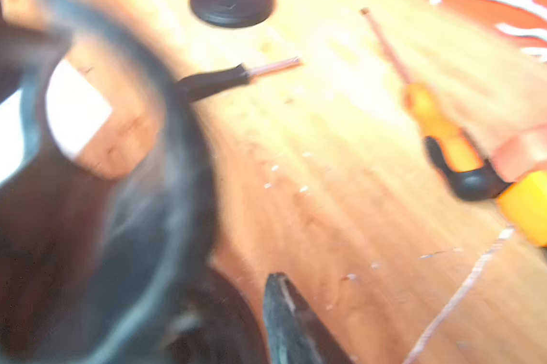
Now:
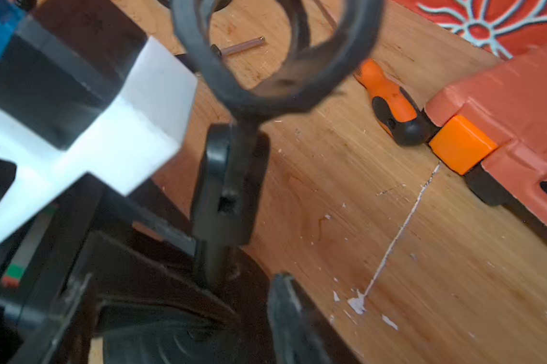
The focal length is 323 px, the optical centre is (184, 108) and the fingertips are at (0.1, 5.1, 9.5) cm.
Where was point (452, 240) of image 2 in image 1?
[520, 333]
